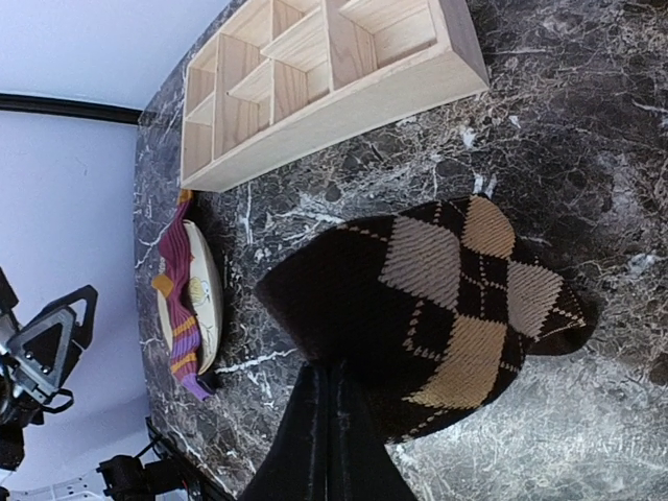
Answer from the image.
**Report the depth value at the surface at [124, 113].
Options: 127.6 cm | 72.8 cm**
72.8 cm

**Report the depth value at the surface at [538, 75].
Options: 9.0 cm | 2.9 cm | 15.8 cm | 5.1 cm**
15.8 cm

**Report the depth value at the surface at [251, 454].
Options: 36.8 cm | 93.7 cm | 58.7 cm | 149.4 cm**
36.8 cm

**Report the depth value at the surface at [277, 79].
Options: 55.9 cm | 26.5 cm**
26.5 cm

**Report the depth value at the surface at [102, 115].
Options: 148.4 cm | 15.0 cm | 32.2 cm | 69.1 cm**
69.1 cm

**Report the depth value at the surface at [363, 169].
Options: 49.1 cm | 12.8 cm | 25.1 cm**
25.1 cm

